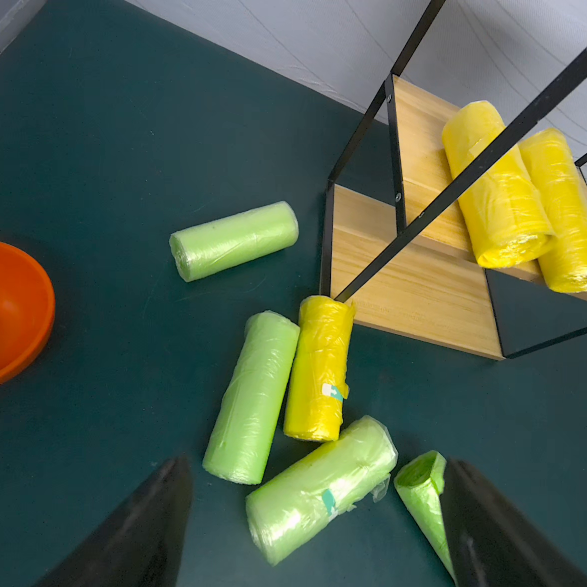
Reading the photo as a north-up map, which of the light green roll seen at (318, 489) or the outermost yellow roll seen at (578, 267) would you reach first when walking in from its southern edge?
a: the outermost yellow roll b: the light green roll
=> b: the light green roll
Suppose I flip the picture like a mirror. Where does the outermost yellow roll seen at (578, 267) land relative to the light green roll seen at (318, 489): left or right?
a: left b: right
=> a: left
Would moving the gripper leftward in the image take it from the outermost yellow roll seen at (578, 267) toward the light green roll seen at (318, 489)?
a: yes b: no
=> a: yes
